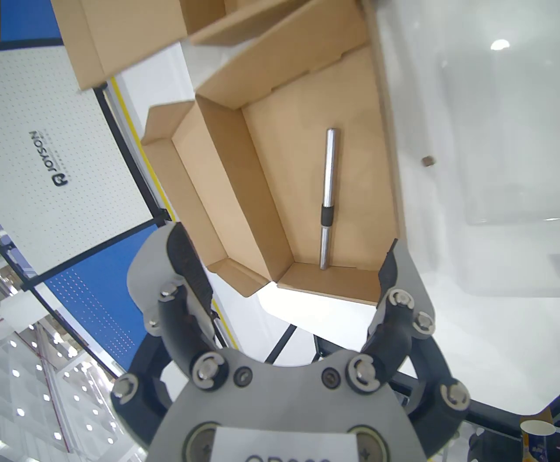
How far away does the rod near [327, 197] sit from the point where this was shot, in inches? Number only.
11.4
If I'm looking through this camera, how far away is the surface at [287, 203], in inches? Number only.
13.8
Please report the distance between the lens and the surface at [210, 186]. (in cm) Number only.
37.0
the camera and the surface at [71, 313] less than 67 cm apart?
nope
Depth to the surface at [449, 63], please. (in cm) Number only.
16.5
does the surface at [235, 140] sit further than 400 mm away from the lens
nope
